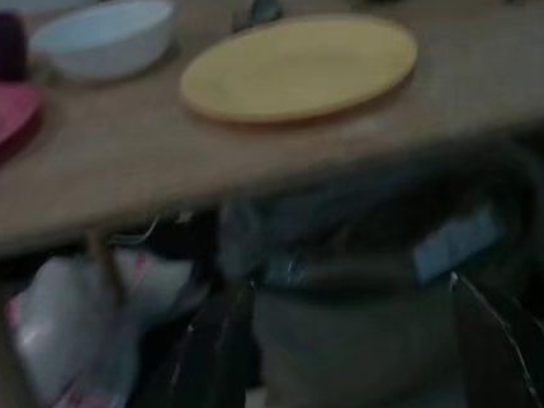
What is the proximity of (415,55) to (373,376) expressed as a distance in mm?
501

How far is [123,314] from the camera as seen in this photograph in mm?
1056

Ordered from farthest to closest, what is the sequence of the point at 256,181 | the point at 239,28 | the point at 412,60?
the point at 239,28 → the point at 412,60 → the point at 256,181

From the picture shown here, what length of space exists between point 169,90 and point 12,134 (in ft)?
0.462

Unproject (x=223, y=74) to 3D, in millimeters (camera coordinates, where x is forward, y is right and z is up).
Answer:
(473, -43, 118)

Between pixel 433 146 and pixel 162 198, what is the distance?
18.7cm

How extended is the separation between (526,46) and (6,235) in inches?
17.59

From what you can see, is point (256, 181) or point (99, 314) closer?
point (256, 181)

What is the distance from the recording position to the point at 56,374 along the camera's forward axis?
897mm

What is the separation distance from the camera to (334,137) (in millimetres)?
366

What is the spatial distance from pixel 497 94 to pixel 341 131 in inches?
4.94

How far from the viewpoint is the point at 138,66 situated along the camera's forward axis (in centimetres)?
54.3

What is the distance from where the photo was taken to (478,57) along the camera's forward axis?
437 millimetres

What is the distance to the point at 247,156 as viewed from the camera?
14.55 inches

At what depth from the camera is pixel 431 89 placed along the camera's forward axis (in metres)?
0.403

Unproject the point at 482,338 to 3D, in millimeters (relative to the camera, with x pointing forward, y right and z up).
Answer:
(90, 39, -25)

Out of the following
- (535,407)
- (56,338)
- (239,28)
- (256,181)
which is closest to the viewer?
(535,407)

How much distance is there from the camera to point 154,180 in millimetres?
367

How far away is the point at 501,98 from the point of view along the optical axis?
37.2 centimetres

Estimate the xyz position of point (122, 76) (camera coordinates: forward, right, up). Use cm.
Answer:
(54.2, -15.4, 13.1)

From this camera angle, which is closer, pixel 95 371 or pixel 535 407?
pixel 535 407

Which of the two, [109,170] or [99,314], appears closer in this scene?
[109,170]

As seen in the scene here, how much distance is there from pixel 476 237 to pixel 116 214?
0.466m
